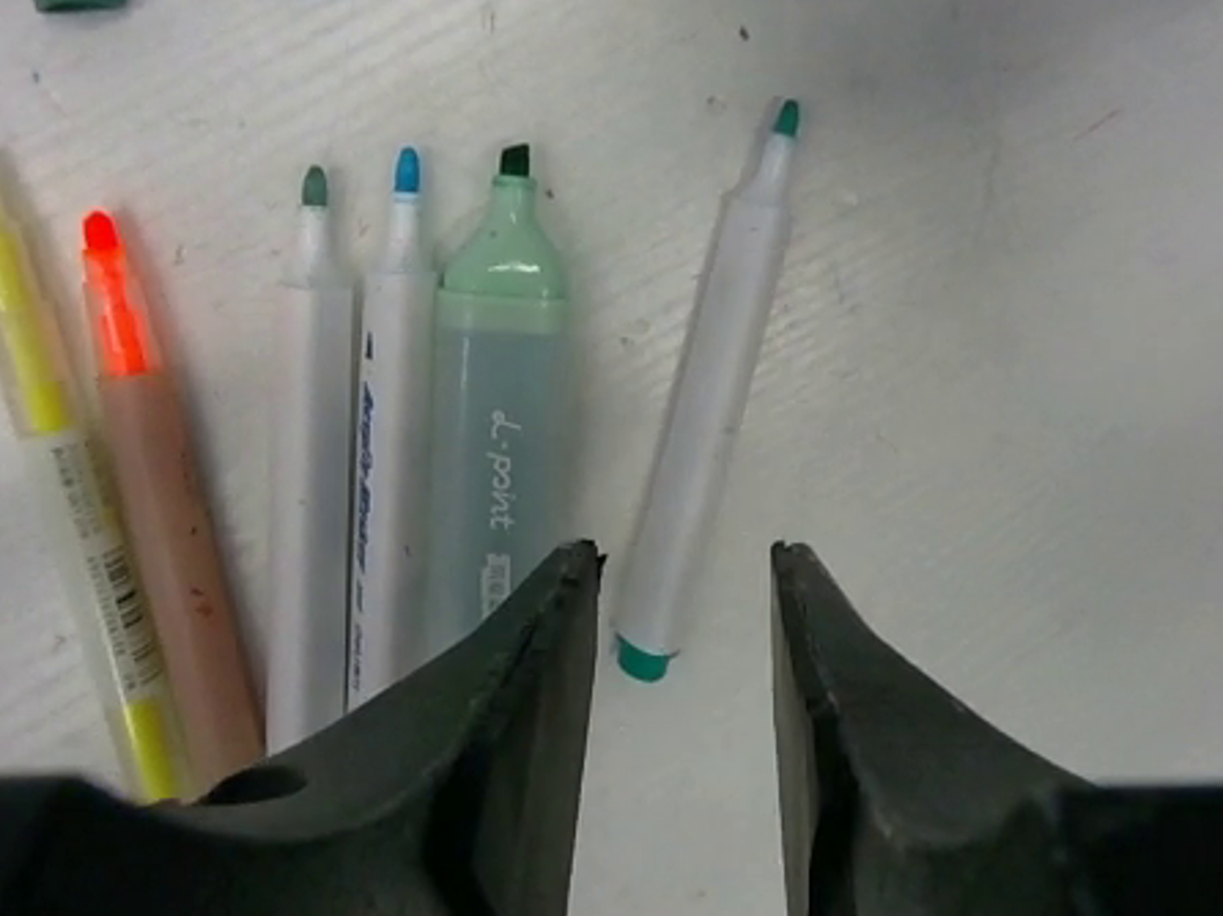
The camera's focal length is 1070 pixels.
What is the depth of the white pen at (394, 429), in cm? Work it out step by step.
True size ≈ 1.2 cm
Endpoints: (358, 428), (429, 430)
Apparent size = sqrt((429 - 358)^2 + (430 - 428)^2) = 71 px
Distance from the camera = focal length * true size / apparent size = 1070 * 1.2 / 71 = 18.1 cm
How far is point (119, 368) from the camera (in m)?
0.172
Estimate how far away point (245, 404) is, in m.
0.185
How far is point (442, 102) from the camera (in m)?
0.184
